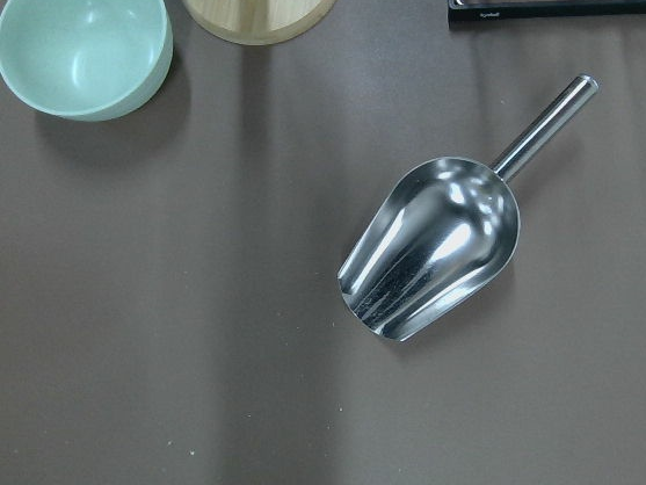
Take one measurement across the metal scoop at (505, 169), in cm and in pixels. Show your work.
Real size: about 23.8 cm
Opposite edges: (358, 318), (594, 81)
Size in the image = sqrt((594 - 358)^2 + (318 - 81)^2) = 334 px
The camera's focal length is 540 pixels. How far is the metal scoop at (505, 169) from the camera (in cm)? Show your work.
Depth = focal length * real size / size in the image = 540 * 23.8 / 334 = 38.5 cm
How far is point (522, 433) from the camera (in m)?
0.394
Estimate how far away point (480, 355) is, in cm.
40.4
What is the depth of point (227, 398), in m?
0.411
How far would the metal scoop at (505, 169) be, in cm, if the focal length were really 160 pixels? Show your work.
Depth = focal length * real size / size in the image = 160 * 23.8 / 334 = 11.4 cm
